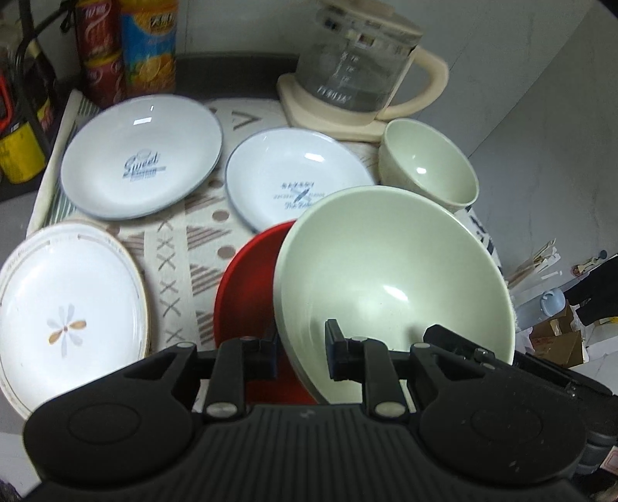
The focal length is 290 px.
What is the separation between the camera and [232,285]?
0.667 ft

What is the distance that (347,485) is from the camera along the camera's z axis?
3.9cm

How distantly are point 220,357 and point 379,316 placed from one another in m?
0.141

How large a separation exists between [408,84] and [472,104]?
0.923 feet

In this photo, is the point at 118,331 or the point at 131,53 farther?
the point at 131,53

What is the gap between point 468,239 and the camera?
175mm

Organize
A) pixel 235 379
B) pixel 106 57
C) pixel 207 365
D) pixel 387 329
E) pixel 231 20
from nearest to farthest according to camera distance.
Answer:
1. pixel 235 379
2. pixel 207 365
3. pixel 387 329
4. pixel 106 57
5. pixel 231 20

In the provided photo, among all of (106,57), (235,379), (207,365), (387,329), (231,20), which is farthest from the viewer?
(231,20)

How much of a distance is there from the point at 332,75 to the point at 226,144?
0.169m

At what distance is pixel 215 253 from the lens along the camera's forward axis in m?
0.282

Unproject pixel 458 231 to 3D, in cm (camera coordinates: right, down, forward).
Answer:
(10.3, -1.8, 17.8)

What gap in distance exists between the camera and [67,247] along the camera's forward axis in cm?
21.9

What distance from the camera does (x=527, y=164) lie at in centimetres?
73.0

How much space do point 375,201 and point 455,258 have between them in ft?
0.231

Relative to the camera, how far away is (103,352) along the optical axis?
0.203 meters

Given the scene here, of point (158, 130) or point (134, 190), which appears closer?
point (134, 190)

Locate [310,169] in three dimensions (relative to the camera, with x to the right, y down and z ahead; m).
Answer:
(0.003, -0.115, 0.360)

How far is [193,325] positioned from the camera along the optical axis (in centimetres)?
24.6

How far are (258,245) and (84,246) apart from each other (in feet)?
0.617

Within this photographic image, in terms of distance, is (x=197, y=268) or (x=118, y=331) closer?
(x=118, y=331)

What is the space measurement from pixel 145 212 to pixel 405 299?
0.857 feet

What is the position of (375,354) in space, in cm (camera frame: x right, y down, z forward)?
(2.2, 3.2, 9.1)

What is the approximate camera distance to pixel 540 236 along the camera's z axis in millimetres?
736
